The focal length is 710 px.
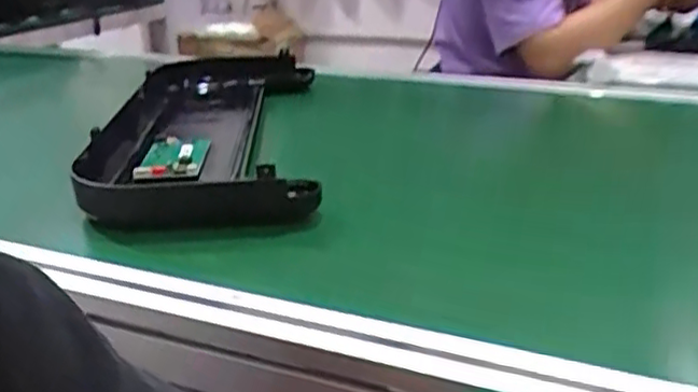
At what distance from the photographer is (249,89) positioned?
3.250ft

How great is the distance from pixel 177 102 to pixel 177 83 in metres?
0.040

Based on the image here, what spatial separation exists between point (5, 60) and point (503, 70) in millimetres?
1038

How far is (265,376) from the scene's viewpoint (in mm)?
441

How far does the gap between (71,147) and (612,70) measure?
3.554 feet

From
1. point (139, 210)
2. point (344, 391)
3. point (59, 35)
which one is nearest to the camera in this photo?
point (344, 391)

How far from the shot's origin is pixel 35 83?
1.458 m

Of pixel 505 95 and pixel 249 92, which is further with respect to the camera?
pixel 249 92

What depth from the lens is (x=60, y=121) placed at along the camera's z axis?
58.07 inches

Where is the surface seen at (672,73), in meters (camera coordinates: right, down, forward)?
(0.435, -0.164, 0.955)

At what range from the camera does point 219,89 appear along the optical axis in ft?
3.382

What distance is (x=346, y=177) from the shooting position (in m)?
1.051

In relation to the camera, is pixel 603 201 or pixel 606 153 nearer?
pixel 606 153

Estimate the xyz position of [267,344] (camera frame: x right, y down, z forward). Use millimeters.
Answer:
(-49, 90, 430)

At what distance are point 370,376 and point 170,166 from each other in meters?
0.356

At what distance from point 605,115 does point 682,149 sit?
0.419 feet

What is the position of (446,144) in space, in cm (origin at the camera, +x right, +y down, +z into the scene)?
(11.8, -6.2, 86.4)

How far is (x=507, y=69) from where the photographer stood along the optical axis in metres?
1.027

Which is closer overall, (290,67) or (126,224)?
(126,224)

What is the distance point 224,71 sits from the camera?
1.047 meters

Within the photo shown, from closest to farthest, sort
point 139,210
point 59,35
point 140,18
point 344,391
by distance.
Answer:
point 344,391 < point 139,210 < point 59,35 < point 140,18

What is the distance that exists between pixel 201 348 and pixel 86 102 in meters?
1.202

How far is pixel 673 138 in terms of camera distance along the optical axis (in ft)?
2.635
